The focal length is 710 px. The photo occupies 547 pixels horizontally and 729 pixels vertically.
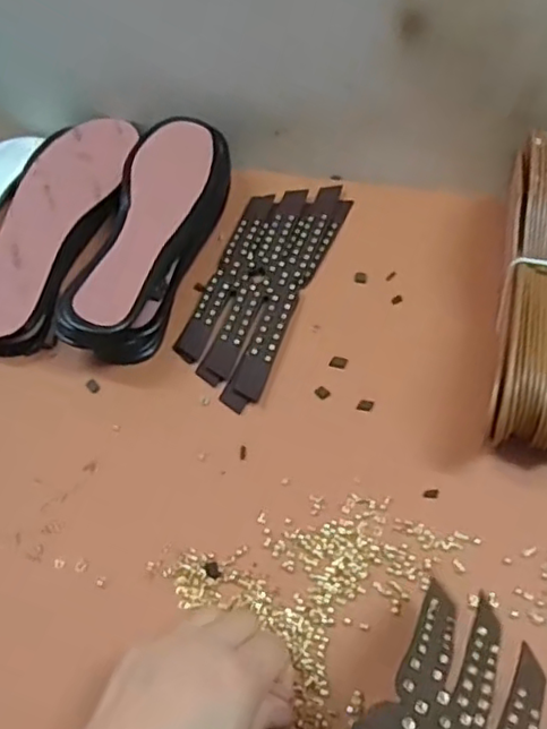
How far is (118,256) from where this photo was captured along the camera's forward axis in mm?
504

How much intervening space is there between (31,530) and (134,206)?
245 millimetres

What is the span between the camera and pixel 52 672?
1.240ft

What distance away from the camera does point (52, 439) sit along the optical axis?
18.43 inches

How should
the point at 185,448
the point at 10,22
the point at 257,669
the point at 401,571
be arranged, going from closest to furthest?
the point at 257,669 < the point at 401,571 < the point at 185,448 < the point at 10,22

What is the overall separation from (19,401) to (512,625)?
13.57 inches

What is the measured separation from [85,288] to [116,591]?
8.03 inches

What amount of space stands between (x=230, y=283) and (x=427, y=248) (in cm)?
15.9

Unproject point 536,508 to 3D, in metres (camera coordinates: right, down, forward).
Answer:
(0.159, 0.088, 0.425)

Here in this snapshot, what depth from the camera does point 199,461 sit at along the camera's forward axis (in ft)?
1.49

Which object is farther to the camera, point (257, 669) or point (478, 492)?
point (478, 492)

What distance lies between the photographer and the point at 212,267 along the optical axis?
554mm

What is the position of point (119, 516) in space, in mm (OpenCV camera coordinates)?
(-95, 94, 432)

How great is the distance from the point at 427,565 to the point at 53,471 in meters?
0.24

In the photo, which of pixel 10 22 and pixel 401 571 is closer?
pixel 401 571

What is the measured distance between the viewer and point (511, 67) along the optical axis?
530 mm

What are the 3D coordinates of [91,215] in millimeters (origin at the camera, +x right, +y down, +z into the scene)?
(-144, -117, 567)

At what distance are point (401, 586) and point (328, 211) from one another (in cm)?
31.7

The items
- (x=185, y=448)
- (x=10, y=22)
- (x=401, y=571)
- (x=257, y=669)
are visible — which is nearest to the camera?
(x=257, y=669)

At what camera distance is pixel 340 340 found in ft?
1.67

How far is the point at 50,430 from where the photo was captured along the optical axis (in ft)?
1.55

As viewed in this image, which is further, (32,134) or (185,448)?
(32,134)

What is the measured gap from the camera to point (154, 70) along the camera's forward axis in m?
0.60
